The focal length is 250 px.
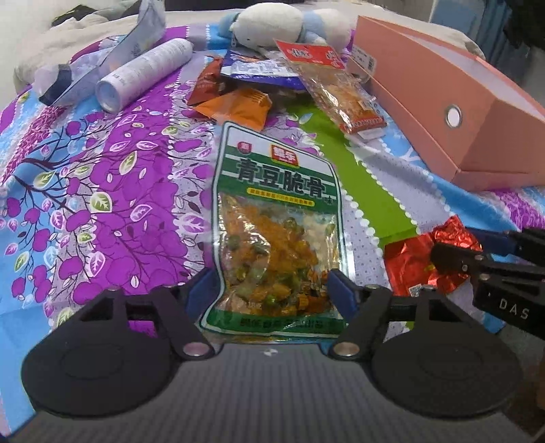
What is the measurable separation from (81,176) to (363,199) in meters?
0.264

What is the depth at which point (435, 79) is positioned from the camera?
20.3 centimetres

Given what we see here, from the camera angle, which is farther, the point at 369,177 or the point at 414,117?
the point at 414,117

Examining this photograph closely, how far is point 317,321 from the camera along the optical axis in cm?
14.0

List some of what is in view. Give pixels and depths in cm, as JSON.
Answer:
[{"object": "green snack packet", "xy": [277, 238], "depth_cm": 15.1}]

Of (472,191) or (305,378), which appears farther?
(472,191)

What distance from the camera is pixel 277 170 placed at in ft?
0.554

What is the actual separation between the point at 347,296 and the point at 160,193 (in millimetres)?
157

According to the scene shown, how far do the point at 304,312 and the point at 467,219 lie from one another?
0.641 ft

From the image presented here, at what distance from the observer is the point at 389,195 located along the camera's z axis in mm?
216

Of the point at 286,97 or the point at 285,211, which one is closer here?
the point at 285,211

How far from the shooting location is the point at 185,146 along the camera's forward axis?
0.773ft

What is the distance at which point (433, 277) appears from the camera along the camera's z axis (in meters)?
0.160

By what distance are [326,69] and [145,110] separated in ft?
0.785

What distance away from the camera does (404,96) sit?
0.869 ft

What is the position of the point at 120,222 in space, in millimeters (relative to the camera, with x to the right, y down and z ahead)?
(-121, 7, 178)

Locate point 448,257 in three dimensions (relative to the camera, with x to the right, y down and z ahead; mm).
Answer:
(130, 32, 153)

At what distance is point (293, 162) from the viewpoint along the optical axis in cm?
17.7
